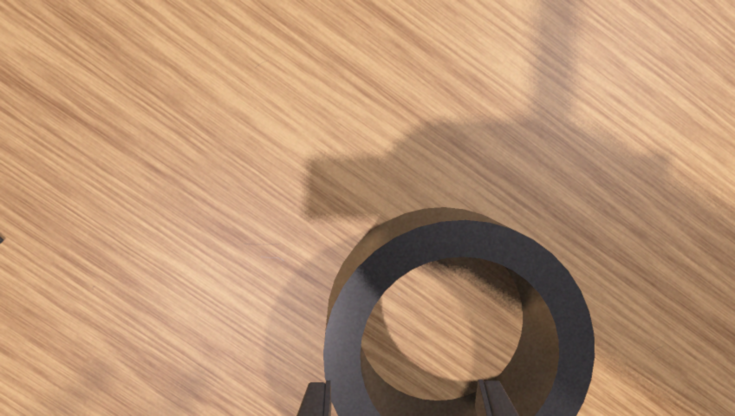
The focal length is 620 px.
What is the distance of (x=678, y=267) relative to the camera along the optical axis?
0.284m

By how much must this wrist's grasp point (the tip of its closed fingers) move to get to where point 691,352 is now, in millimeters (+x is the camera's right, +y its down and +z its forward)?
(143, 28, 155)

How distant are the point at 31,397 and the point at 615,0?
0.314 meters

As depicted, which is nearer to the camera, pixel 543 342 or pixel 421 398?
pixel 543 342

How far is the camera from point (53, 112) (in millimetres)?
266

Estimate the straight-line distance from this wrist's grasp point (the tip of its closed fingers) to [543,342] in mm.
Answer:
139

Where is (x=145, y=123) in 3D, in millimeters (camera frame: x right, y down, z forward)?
(-96, -37, 268)

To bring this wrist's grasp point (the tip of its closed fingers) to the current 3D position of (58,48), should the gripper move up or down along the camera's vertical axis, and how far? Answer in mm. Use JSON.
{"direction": "up", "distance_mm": 108}

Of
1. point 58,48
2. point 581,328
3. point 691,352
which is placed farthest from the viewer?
point 691,352

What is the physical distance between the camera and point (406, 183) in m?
0.275

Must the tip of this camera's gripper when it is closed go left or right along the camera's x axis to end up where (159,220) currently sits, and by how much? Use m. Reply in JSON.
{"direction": "left", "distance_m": 0.100}

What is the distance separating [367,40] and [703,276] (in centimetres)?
18.7

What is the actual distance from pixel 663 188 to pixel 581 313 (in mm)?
85

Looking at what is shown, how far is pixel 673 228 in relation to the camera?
282 mm

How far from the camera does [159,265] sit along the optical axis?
275 mm

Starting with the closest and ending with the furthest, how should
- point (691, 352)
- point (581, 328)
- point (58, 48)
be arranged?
point (581, 328)
point (58, 48)
point (691, 352)

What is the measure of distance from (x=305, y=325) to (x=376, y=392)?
0.151 ft

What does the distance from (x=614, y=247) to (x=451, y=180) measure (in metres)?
0.081

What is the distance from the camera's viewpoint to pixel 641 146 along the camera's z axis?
0.277 metres

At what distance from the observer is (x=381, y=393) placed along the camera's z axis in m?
0.262

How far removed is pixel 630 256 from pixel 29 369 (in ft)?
0.906

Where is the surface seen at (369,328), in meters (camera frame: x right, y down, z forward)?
(0.001, 0.055, 0.281)

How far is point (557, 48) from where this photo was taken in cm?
27.2

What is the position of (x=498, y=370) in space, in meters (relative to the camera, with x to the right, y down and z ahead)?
(0.061, 0.075, 0.285)

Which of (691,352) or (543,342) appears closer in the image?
(543,342)

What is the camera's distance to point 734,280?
0.936ft

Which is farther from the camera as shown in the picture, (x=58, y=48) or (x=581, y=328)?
(x=58, y=48)
